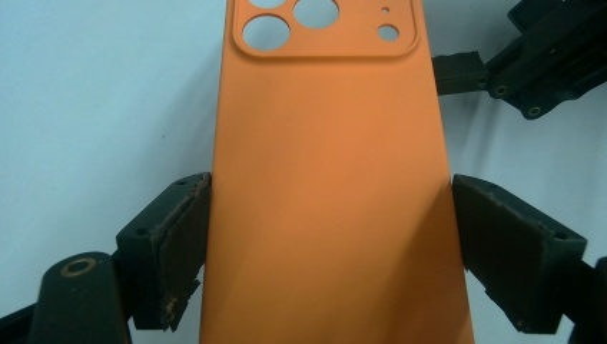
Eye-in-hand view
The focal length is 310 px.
The estimated depth of the case at (332, 187) from the camera is 84 millimeters.
The estimated depth of the surface at (258, 288) from the camera is 76 millimeters.
The estimated depth of the surface at (375, 22) from the camera is 98 millimeters.
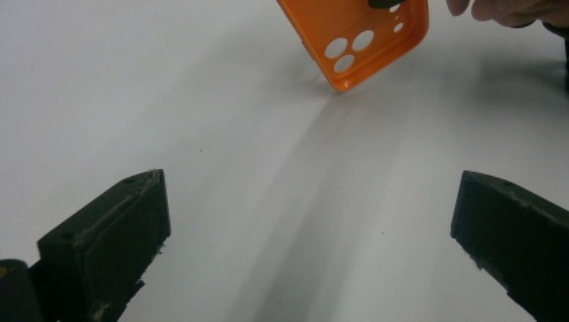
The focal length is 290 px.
The estimated depth of the surface at (55, 71) from the camera is 218 millimeters.
The estimated depth of the surface at (204, 208) from the camera is 173 millimeters.
The estimated depth of the surface at (478, 179) from the camera is 77 millimeters.
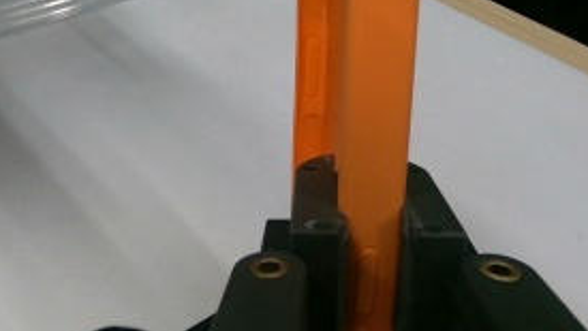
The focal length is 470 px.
The estimated depth of the surface at (231, 1) from the camera is 339 millimeters.
The estimated depth of the case at (362, 65) from the camera is 69 millimeters.
The estimated depth of the surface at (120, 218) from the camera is 202 millimeters.
